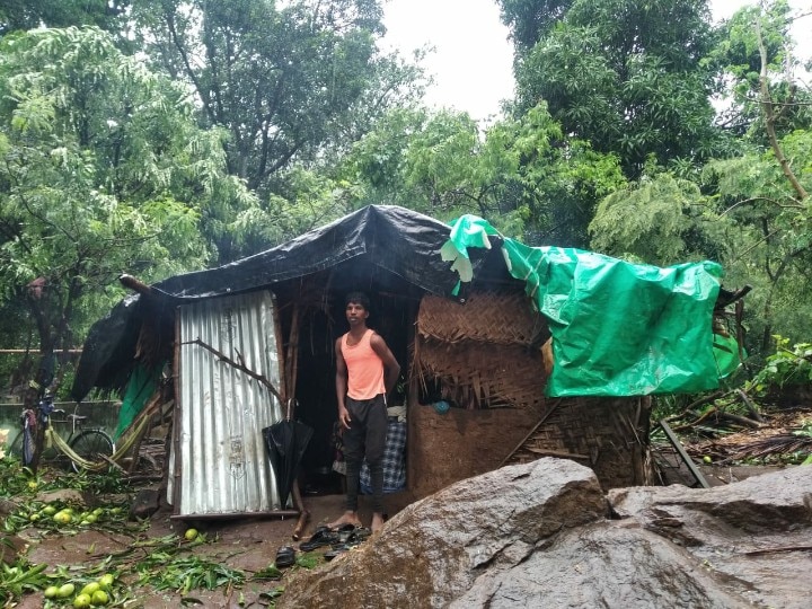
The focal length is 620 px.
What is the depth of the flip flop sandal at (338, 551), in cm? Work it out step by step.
Endpoints: (325, 560), (353, 544)
Real span ≈ 23.7 cm
Span in pixels = sqrt((353 - 325)^2 + (560 - 544)^2) = 32 px
Depth = focal length * real span / span in pixels = 620 * 23.7 / 32 = 459.2 cm
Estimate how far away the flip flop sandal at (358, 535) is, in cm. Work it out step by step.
Endpoints: (346, 543), (369, 529)
Real span ≈ 20.2 cm
Span in pixels = sqrt((369 - 346)^2 + (543 - 529)^2) = 27 px
Depth = focal length * real span / span in pixels = 620 * 20.2 / 27 = 463.9 cm
